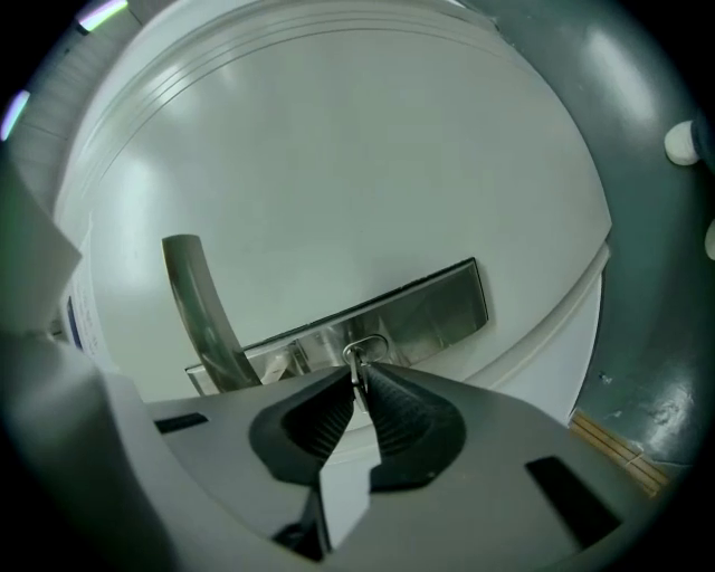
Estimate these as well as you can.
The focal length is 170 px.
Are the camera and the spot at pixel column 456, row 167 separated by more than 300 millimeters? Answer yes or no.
No
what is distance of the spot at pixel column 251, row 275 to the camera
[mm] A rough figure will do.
Approximately 147 millimeters
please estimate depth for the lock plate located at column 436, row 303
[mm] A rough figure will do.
Approximately 151 millimeters
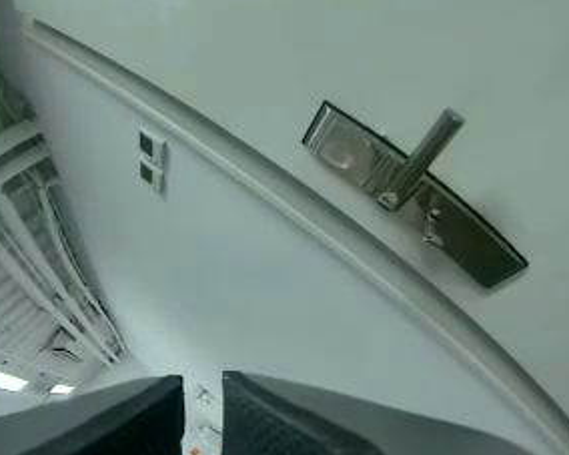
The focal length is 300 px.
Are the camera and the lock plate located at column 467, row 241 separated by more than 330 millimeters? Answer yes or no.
Yes
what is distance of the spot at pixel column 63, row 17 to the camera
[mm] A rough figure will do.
Approximately 562 millimeters
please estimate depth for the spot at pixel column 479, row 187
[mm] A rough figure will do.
Approximately 400 millimeters
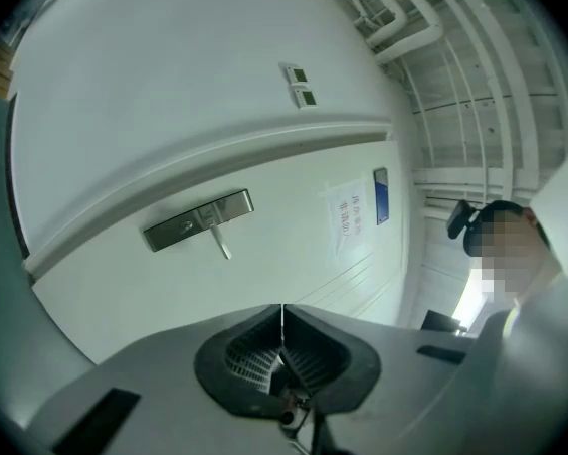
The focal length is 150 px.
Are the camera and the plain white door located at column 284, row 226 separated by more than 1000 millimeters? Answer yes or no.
No
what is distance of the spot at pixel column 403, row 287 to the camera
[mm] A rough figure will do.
Approximately 1138 millimeters
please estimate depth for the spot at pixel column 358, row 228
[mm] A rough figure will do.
Approximately 744 millimeters
